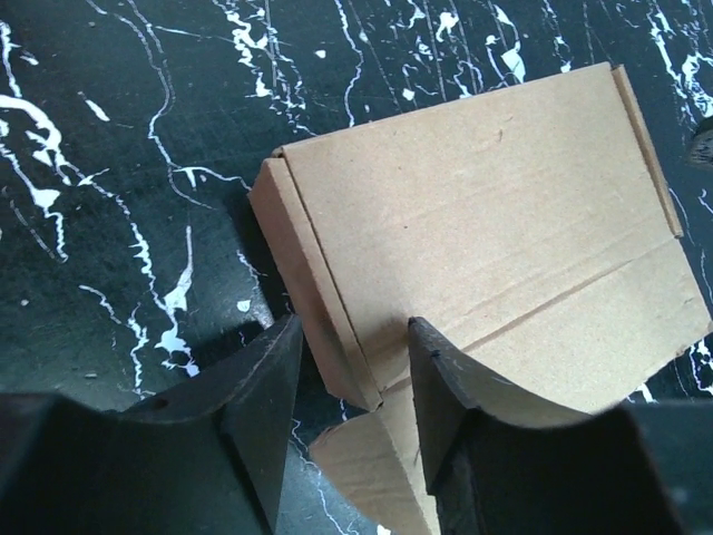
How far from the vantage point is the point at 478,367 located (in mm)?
97

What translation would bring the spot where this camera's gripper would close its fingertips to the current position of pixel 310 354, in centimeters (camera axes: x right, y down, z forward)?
(-1.9, 1.7, 4.0)

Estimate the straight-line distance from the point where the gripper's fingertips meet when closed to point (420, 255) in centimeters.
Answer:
3.5

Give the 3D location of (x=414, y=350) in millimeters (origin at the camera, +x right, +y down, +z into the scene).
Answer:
(17, 24, 132)

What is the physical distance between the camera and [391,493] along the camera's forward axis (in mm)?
147

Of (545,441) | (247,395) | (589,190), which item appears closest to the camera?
(545,441)

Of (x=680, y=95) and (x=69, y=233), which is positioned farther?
(x=680, y=95)

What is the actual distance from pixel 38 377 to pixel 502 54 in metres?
0.278

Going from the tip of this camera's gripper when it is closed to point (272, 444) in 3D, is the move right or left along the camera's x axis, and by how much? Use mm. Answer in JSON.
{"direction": "left", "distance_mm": 20}

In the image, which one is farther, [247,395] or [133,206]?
[133,206]

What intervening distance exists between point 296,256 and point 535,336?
0.097 m

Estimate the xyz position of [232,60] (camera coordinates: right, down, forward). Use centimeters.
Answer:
(-5.6, -9.4, 19.2)

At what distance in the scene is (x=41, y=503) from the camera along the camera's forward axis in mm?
39

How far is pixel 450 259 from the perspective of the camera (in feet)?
0.521

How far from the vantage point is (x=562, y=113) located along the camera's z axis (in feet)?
0.627

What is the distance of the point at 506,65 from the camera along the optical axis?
254 mm

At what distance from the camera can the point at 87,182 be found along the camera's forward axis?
0.165m

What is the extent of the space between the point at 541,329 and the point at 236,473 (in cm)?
13.1

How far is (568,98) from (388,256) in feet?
0.394

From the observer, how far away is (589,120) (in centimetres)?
19.7

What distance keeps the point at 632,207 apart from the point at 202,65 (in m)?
0.205

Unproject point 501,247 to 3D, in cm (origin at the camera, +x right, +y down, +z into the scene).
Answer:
(5.6, -0.9, 16.8)

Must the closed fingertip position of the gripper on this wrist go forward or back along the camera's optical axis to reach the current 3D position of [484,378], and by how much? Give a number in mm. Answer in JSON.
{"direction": "back", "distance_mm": 59}

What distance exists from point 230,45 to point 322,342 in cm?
13.9

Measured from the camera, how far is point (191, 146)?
181 mm

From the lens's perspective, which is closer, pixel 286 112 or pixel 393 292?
pixel 393 292

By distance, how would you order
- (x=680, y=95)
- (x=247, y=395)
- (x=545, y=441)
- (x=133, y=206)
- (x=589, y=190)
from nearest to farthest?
1. (x=545, y=441)
2. (x=247, y=395)
3. (x=133, y=206)
4. (x=589, y=190)
5. (x=680, y=95)
